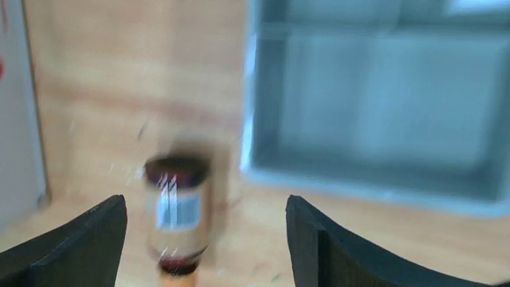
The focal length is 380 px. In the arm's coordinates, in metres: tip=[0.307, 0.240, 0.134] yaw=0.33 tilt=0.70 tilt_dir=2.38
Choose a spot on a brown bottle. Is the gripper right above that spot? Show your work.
Brown bottle: at (178, 186)
Going straight down, the gripper lands at: (264, 151)
Offset right in the picture ≈ -0.051 m
Offset up in the picture ≈ -0.024 m
Picture right, in the arm's axes = (cos(yaw), sin(yaw)) = (cos(0.33), sin(0.33)) = (0.946, 0.324)
Picture up, in the arm's axes = (-sin(yaw), cos(yaw)) = (-0.324, 0.946)
Move = offset right × picture right + offset up × picture up = -0.051 × (0.946, 0.324) + (-0.024) × (-0.324, 0.946) = (-0.040, -0.039) m
Goal = tip + move = (0.307, 0.240) + (-0.040, -0.039) = (0.267, 0.201) m
Distance to move = √((-0.040)² + (-0.039)²) = 0.056 m
Lined up (within 0.02 m)? 0.056 ≥ 0.02, so no
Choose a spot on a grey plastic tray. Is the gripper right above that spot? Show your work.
Grey plastic tray: at (401, 95)
Going straight down, the gripper lands at: (264, 151)
Offset right in the picture ≈ 0.075 m
Offset up in the picture ≈ 0.036 m
Picture right, in the arm's axes = (cos(yaw), sin(yaw)) = (cos(0.33), sin(0.33)) = (0.946, 0.324)
Picture up, in the arm's axes = (-sin(yaw), cos(yaw)) = (-0.324, 0.946)
Move = offset right × picture right + offset up × picture up = 0.075 × (0.946, 0.324) + 0.036 × (-0.324, 0.946) = (0.059, 0.058) m
Goal = tip + move = (0.307, 0.240) + (0.059, 0.058) = (0.366, 0.298) m
Distance to move = √(0.059² + 0.058²) = 0.083 m
Lined up (within 0.02 m)? 0.083 ≥ 0.02, so no
